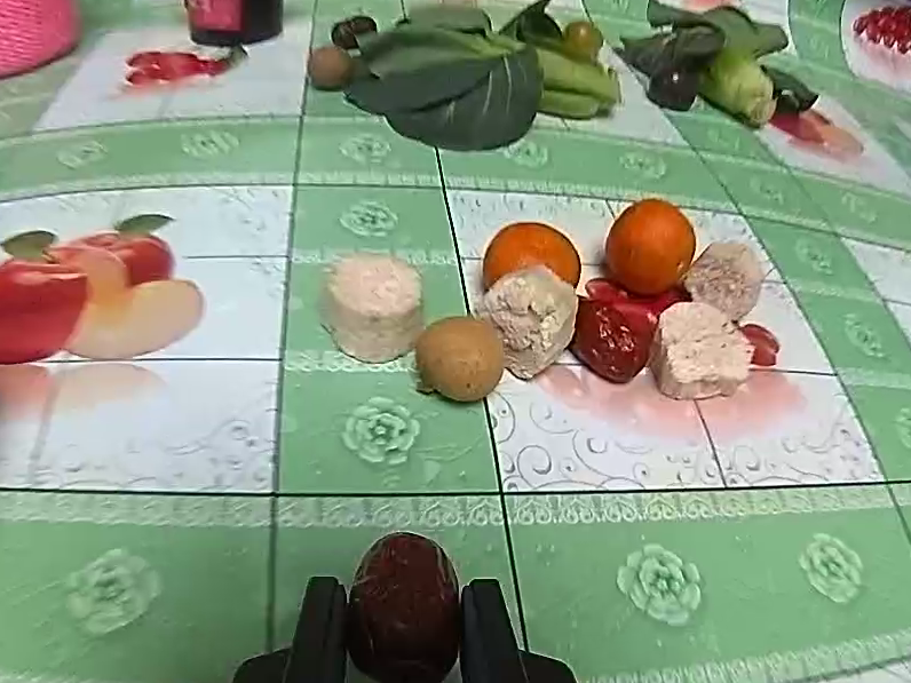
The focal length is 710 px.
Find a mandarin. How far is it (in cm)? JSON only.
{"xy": [651, 243], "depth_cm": 21.6}
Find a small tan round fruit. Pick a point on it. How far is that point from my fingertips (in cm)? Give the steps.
Where the fingertips would meet: at (398, 619), depth ≈ 13.1 cm
Small tan round fruit: at (461, 351), depth ≈ 18.7 cm
Ahead = object depth - fingertip depth = 18.7 - 13.1 = 5.6 cm
Right of the fingertips ≈ 1.7 cm
Down from the fingertips ≈ -5.7 cm
Total distance = √(ahead² + right² + down²) = √(5.6² + 1.7² + (-5.7)²) = 8.2 cm
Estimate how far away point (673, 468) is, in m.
0.191
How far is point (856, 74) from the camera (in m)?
0.461
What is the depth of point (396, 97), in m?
0.301
